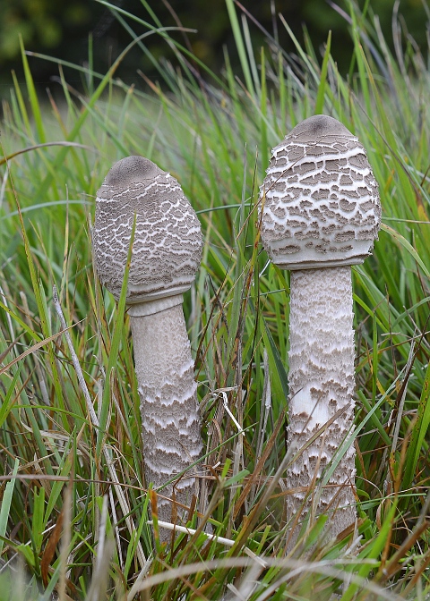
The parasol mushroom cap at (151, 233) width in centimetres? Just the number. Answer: 5.0
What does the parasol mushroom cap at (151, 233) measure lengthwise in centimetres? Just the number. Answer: 7.3
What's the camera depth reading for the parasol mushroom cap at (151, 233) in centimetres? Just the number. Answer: 42.9
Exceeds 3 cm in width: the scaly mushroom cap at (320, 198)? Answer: yes
